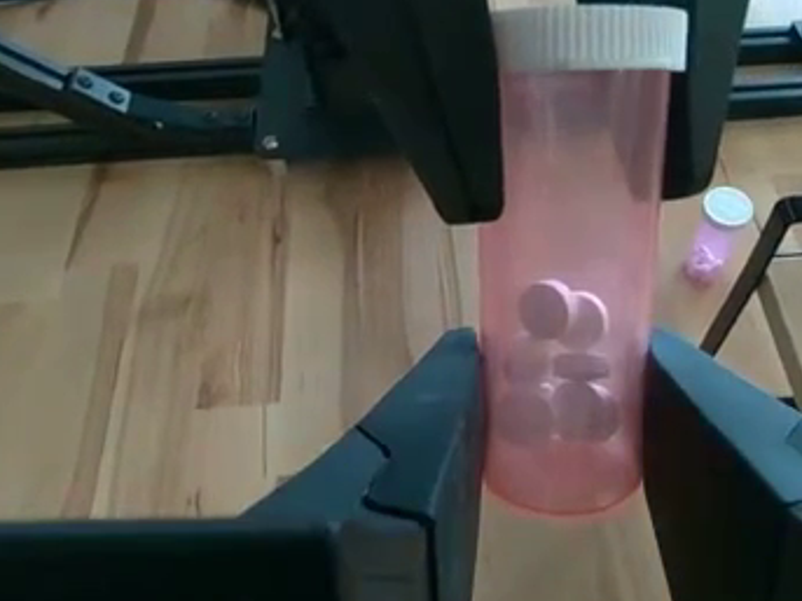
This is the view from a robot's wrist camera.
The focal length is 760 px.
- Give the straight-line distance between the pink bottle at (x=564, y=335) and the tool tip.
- It measures 1.8 centimeters.
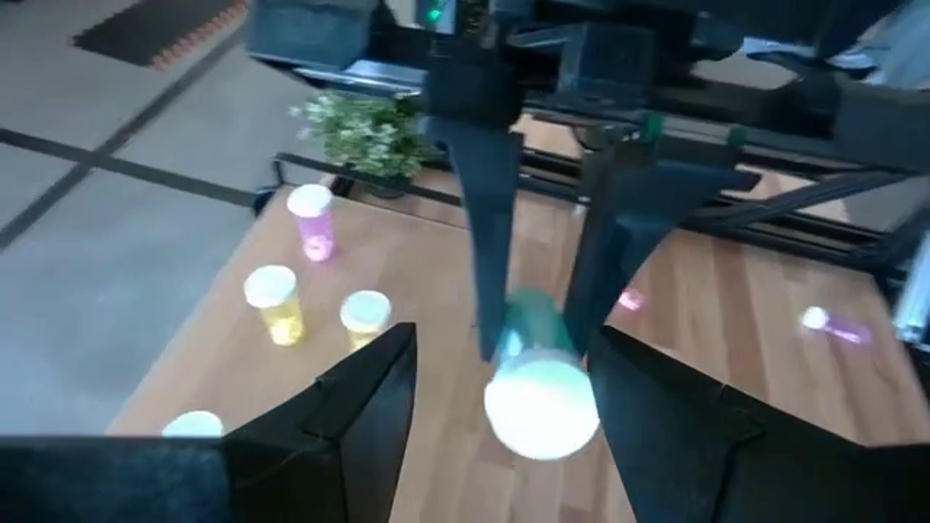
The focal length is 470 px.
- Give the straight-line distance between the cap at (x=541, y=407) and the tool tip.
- It measures 2.2 centimeters.
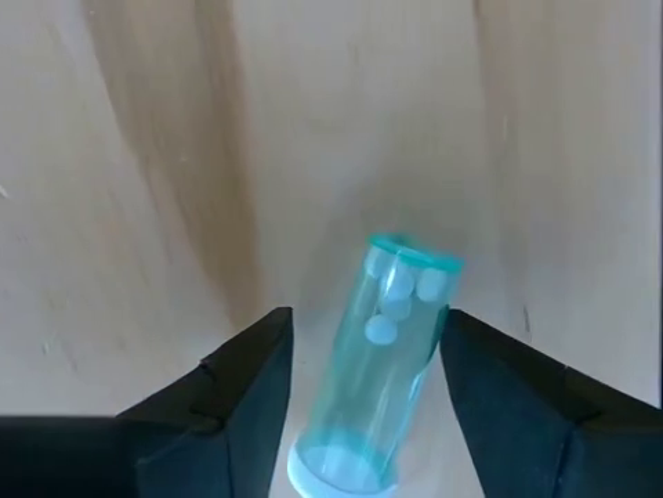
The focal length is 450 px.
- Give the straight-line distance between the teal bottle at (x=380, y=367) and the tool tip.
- It measures 1.2 centimeters.
